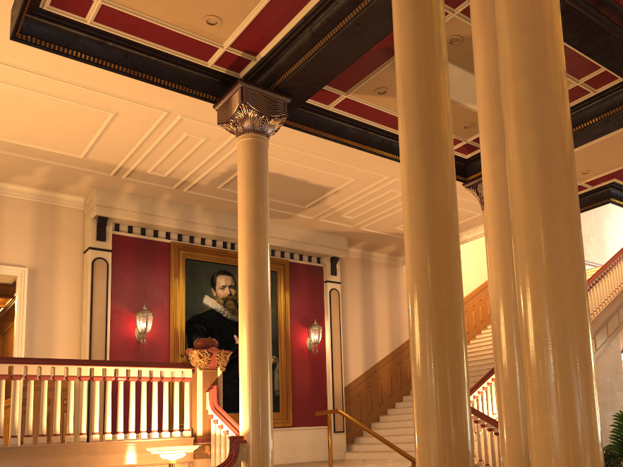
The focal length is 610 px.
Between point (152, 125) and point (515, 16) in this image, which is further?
point (152, 125)

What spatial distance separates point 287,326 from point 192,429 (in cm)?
534

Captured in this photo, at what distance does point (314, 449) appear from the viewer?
12016mm

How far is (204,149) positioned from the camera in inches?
377

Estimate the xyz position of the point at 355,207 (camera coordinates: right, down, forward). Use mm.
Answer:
(841, -475, 11945)

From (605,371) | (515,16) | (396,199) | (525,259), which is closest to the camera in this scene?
(525,259)

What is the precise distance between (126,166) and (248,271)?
4.27 meters

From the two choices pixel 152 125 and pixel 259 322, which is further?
pixel 152 125

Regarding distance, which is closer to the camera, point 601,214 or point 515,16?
point 515,16

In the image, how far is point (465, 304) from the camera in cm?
1620

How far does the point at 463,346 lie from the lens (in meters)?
3.56

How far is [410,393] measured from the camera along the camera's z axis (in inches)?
559

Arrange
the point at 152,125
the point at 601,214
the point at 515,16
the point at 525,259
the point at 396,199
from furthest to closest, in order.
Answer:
the point at 601,214
the point at 396,199
the point at 152,125
the point at 515,16
the point at 525,259

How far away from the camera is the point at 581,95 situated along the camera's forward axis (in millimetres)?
8108

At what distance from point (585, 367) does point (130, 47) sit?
19.3 feet

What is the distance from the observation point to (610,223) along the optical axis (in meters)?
21.8

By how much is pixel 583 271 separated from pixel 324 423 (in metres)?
10.1

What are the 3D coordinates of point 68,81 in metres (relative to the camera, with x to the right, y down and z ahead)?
(-2.87, -1.73, 7.88)

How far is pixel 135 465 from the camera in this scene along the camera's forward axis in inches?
261

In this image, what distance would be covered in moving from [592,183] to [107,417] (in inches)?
346

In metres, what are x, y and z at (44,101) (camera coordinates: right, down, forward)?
(-3.32, -1.58, 8.30)

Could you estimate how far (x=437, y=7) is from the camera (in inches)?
168

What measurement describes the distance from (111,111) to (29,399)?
3.91 metres
